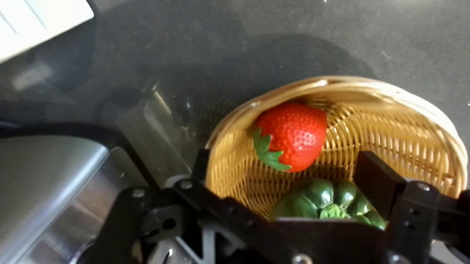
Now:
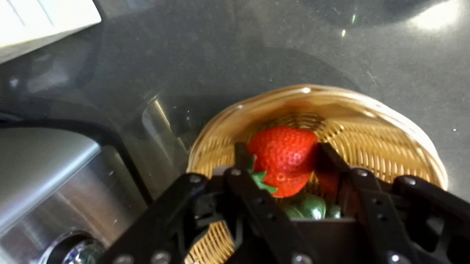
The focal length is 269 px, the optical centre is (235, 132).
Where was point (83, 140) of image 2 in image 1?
[90, 145]
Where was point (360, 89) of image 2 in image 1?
[375, 70]
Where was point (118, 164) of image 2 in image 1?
[128, 164]
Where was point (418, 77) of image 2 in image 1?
[435, 54]
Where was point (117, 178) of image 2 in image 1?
[129, 178]
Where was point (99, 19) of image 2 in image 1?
[91, 15]
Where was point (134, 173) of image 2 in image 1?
[143, 170]
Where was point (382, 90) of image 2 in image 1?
[397, 70]
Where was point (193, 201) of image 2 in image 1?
on the gripper
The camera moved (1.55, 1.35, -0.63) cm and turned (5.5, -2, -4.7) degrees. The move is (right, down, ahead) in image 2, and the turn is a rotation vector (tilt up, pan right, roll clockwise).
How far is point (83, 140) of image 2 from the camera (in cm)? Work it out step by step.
In image 1: (90, 145)
Lens distortion: small
Without the rotation = (90, 145) rotated by (-5.5, 2, 4.7) degrees = (99, 159)
Shift in y = 159 - 140 = 19 px
Pixels from centre = 159 - 132 = 27 px
Depth = (focal length · move down - pixels from centre · move ahead) / shift = (269 · 1.35 - 27 · (-0.63)) / 19 = (363.15 - (-17.01)) / 19 = 380.16 / 19 = 20.0 cm
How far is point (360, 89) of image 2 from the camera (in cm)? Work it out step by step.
In image 1: (375, 70)
Lens distortion: small
Without the rotation = (375, 70) rotated by (-5.5, 2, 4.7) degrees = (388, 108)
Shift in x = 388 - 360 = 28 px
Pixels from centre = 388 - 235 = 153 px
Depth = (focal length · move right - pixels from centre · move ahead) / shift = (269 · 1.55 - 153 · (-0.63)) / 28 = (416.95 - (-96.39)) / 28 = 513.34 / 28 = 18.3 cm
